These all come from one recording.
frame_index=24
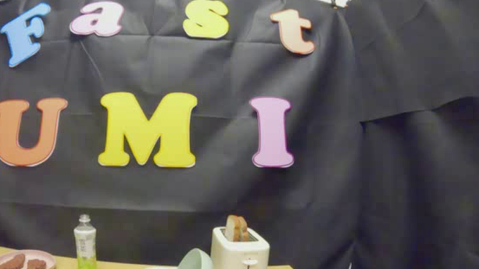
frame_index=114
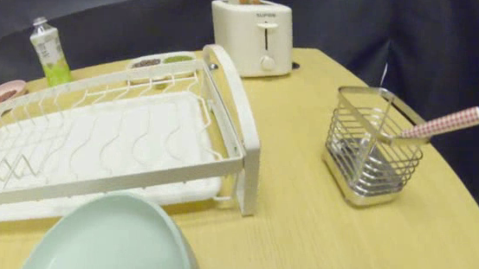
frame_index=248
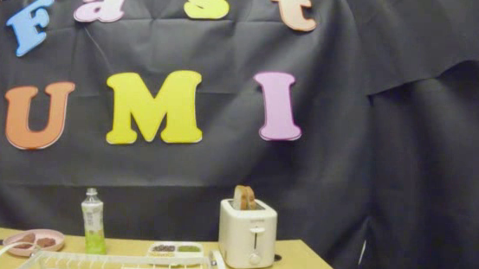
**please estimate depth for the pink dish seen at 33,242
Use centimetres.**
about 61.8cm

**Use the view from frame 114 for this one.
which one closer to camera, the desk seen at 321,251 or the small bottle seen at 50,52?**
the desk

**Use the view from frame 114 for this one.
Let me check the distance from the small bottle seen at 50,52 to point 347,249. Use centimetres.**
about 63.9cm

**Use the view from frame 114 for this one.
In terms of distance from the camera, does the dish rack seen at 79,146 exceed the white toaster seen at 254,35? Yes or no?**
no

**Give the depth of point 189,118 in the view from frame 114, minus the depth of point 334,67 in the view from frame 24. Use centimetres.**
-82.1cm

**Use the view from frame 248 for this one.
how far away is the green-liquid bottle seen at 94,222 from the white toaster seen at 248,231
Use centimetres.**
about 41.5cm

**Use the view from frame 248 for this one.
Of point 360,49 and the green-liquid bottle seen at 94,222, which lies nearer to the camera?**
the green-liquid bottle seen at 94,222

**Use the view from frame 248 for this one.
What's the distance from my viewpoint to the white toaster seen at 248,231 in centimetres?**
about 62.2cm

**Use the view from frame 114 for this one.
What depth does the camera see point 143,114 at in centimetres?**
about 40.5cm

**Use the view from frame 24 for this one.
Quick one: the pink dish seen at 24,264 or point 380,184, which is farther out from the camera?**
point 380,184

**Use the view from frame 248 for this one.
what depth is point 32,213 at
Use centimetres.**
about 80.6cm

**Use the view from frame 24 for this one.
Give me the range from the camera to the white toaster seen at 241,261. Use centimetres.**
about 60.2cm

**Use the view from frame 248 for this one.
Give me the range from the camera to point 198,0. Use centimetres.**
about 111.0cm

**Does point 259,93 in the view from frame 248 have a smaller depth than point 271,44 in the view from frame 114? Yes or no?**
no

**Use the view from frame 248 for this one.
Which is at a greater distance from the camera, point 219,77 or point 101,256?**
point 219,77

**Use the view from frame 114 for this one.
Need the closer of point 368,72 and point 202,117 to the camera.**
point 202,117

